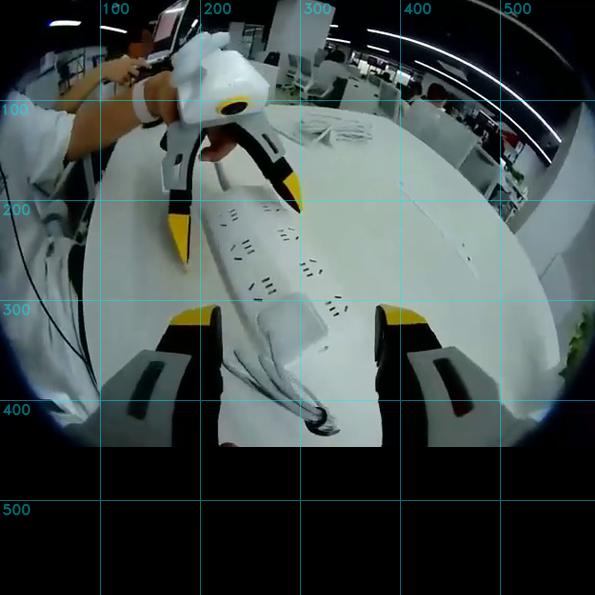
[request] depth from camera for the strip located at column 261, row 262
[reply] Looking through the camera, the strip located at column 261, row 262 is about 183 mm away.
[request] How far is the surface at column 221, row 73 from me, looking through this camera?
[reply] The surface at column 221, row 73 appears at a camera distance of 108 mm.
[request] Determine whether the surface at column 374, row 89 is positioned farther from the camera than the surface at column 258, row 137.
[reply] yep
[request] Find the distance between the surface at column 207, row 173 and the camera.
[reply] The camera sees the surface at column 207, row 173 at a depth of 297 mm.
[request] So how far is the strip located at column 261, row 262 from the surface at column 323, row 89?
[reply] Straight-line distance, the strip located at column 261, row 262 to the surface at column 323, row 89: 3306 mm.
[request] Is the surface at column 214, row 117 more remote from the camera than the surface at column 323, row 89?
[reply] nope
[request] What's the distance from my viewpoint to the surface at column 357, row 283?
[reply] The estimated depth of the surface at column 357, row 283 from the camera is 221 mm.
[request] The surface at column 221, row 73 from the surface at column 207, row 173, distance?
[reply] distance from the surface at column 221, row 73 to the surface at column 207, row 173 is roughly 212 mm
